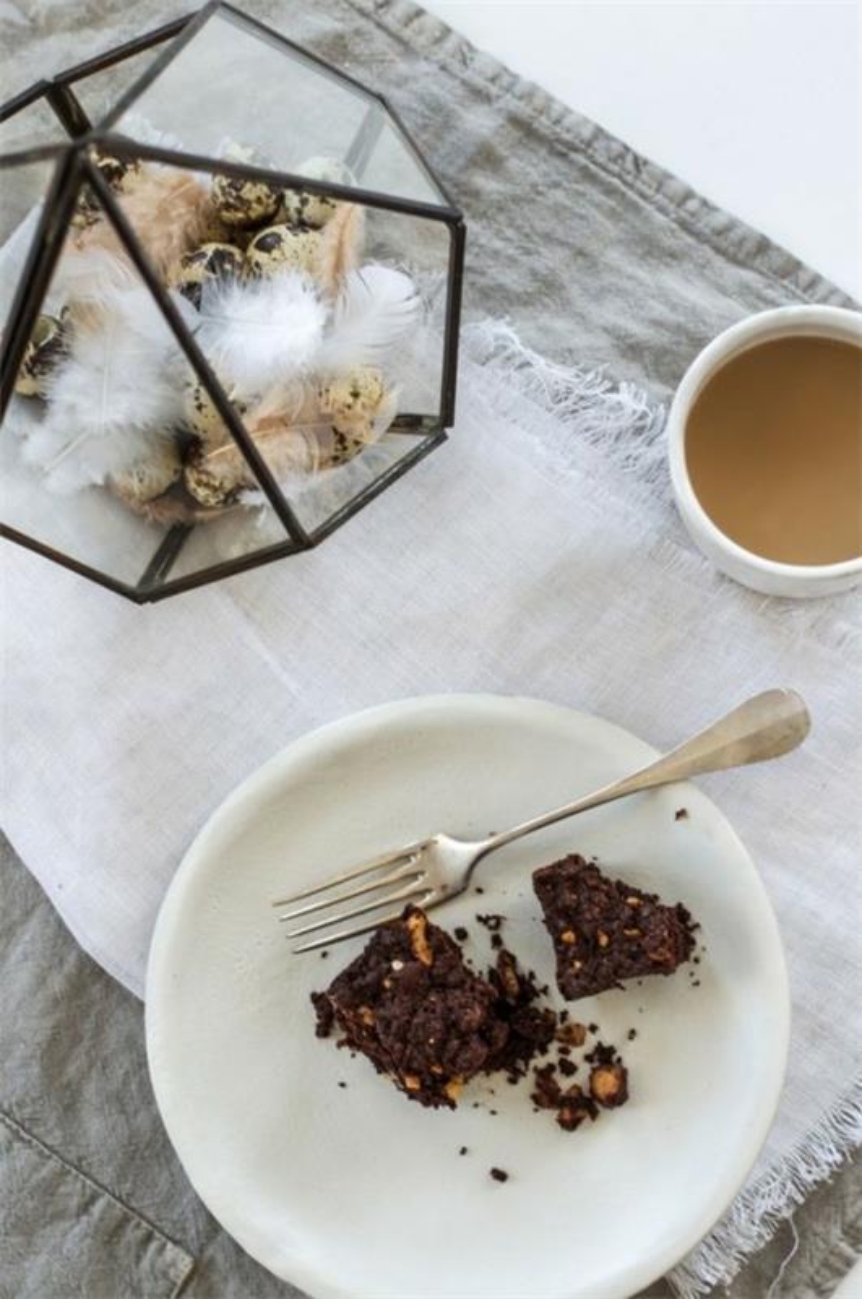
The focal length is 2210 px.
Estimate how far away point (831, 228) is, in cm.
71.3
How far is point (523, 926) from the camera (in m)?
0.69
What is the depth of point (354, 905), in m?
0.70
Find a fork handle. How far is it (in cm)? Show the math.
Location: (698, 755)
Endpoints: (481, 853), (805, 710)
Span in the image = √((805 − 481)² + (853 − 710)²) = 354 px
Real span ≈ 10.8 cm
Depth = focal length × real span ÷ span in the image = 2210 × 10.8 ÷ 354 = 67.4 cm
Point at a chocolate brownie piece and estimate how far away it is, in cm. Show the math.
Location: (416, 1010)
Endpoints: (362, 952), (473, 1075)
Span in the image = √((473 − 362)² + (1075 − 952)²) = 166 px
Real span ≈ 5.0 cm
Depth = focal length × real span ÷ span in the image = 2210 × 5.0 ÷ 166 = 66.6 cm
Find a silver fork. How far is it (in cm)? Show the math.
Location: (463, 856)
Endpoints: (288, 934), (804, 710)
Span in the image = √((804 − 288)² + (934 − 710)²) = 563 px
Real span ≈ 17.3 cm
Depth = focal length × real span ÷ span in the image = 2210 × 17.3 ÷ 563 = 67.9 cm
